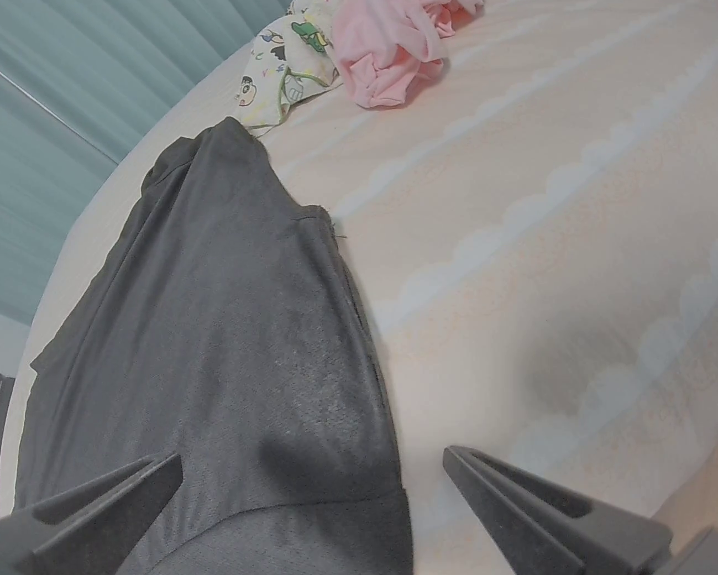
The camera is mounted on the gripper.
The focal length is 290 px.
Depth estimate for the surface at (429, 318), please. (Unit: cm) 12 cm.
What's farther from the viewpoint: the surface at (530, 192) or the surface at (480, 72)? The surface at (480, 72).
How far is the surface at (332, 365) from me, looking through this camera? (Unit: cm) 12 cm.
Report the depth value at the surface at (316, 491). (Unit: cm) 9 cm.
From this vantage point, how far off is the surface at (481, 525)? (Unit: cm) 8 cm.
